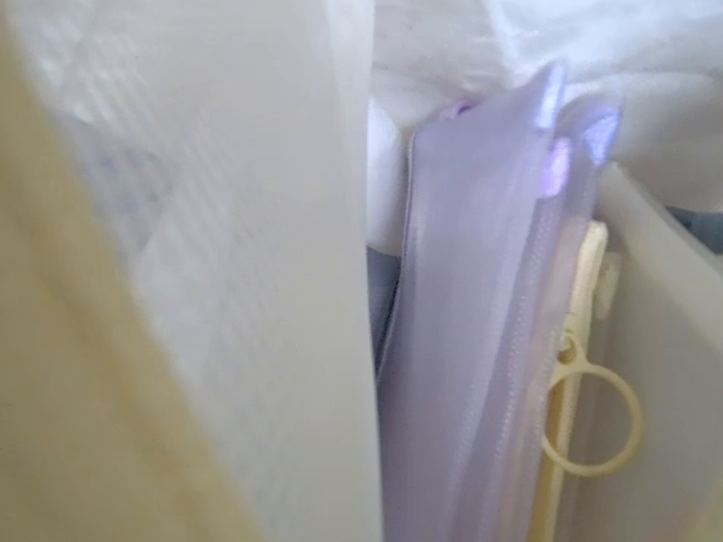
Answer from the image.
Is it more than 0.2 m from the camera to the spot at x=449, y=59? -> no
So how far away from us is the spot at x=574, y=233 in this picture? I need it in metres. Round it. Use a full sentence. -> The spot at x=574, y=233 is at a depth of 0.12 m.
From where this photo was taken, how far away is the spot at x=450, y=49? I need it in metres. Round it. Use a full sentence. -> The depth of the spot at x=450, y=49 is 0.12 m.
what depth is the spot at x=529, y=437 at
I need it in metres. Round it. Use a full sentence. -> The camera sees the spot at x=529, y=437 at a depth of 0.12 m.
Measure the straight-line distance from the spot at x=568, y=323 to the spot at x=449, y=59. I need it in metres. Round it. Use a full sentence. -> The distance of the spot at x=568, y=323 from the spot at x=449, y=59 is about 0.07 m.
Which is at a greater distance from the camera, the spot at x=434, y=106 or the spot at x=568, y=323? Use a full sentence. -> In this photo, of the spot at x=434, y=106 and the spot at x=568, y=323, the more distant one is the spot at x=434, y=106.
